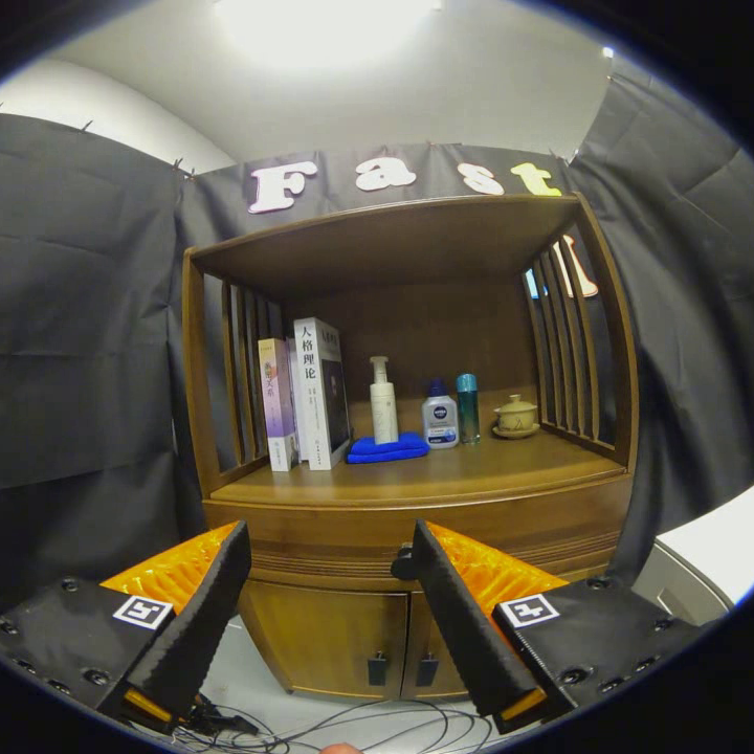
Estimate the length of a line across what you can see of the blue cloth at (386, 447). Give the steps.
Actual size ≈ 12.6 cm
Edge pixels: (349, 452), (425, 443)
Size in pixels = √((425 − 349)² + (452 − 443)²) = 77 px
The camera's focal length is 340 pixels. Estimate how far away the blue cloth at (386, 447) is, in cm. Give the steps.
Depth = focal length × actual size / size in pixels = 340 × 12.6 / 77 = 55.6 cm
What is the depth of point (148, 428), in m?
0.837
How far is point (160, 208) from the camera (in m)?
1.042
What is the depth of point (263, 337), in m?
0.633
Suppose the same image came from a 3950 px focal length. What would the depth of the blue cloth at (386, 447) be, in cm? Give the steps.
Depth = focal length × actual size / size in pixels = 3950 × 12.6 / 77 = 646.4 cm
